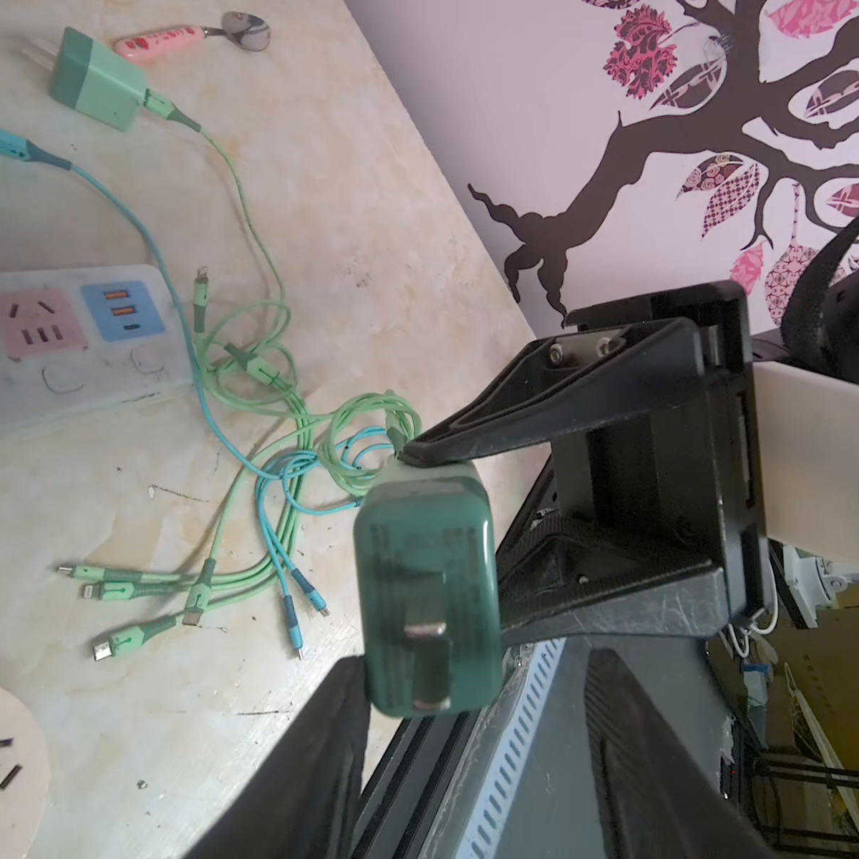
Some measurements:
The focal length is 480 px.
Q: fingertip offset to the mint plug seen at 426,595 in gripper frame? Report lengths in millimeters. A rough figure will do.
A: 9 mm to the left; 18 mm up; 4 mm forward.
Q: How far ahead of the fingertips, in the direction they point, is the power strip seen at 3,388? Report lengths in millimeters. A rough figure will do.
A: Approx. 154 mm.
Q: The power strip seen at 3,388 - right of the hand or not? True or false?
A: False.
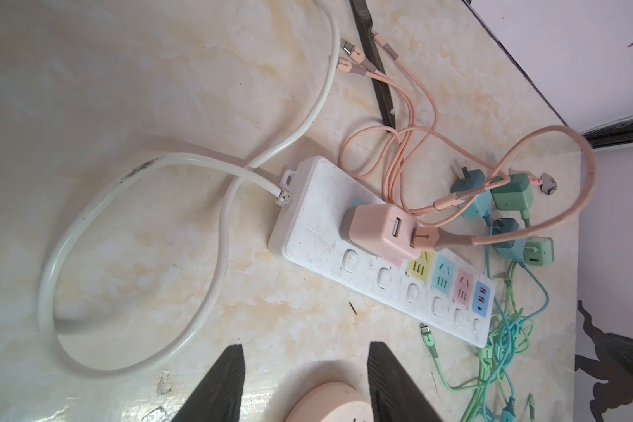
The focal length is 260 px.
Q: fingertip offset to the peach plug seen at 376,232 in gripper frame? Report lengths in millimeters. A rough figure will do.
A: 48 mm to the right; 1 mm up; 83 mm forward.
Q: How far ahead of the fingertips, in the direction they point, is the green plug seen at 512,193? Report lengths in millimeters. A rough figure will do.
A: Approx. 280 mm.
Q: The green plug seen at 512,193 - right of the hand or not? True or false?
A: True.
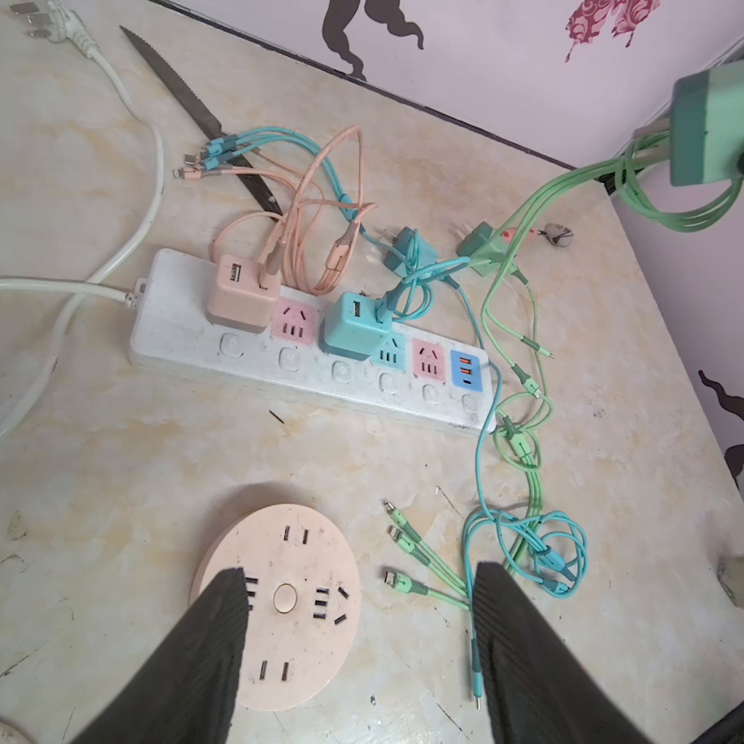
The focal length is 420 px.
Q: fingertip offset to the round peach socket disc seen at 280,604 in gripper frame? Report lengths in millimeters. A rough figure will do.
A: 44 mm to the left; 145 mm down; 95 mm forward.
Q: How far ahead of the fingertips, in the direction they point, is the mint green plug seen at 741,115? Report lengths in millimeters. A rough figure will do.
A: Approx. 134 mm.
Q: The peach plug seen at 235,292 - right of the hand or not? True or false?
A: False.
